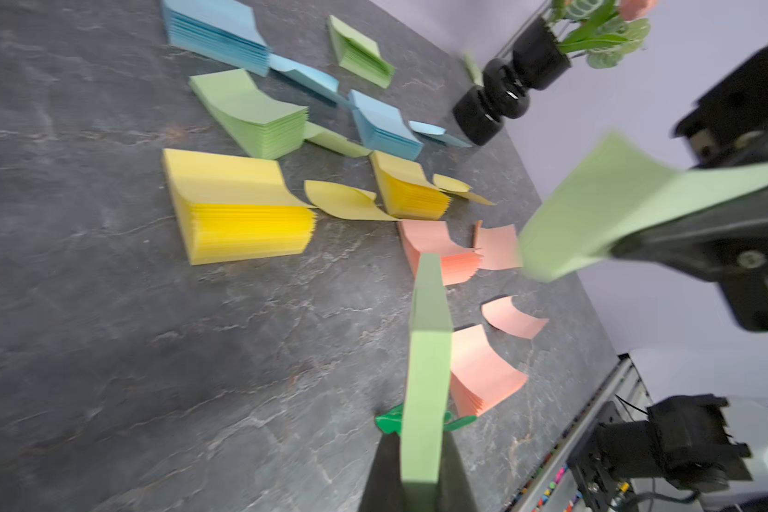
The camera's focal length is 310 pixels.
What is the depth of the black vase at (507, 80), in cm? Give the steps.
Actual span ≈ 9.3 cm
Edge pixels: (489, 62), (529, 102)
Span in pixels = √((529 − 489)² + (102 − 62)²) = 57 px
Distance from the camera = focal length × actual span / span in pixels = 310 × 9.3 / 57 = 50.6 cm
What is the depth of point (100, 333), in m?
0.158
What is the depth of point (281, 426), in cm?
19.4
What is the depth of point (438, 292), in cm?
8.6
